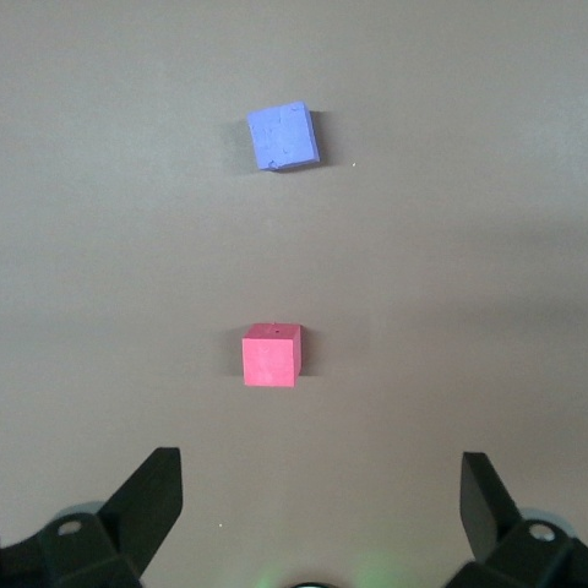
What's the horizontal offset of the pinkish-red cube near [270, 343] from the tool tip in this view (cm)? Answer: left: 8.5
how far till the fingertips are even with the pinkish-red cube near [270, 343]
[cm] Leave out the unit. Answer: 38.5
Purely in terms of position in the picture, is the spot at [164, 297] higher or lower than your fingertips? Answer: higher
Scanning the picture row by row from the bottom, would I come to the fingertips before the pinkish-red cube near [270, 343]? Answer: yes
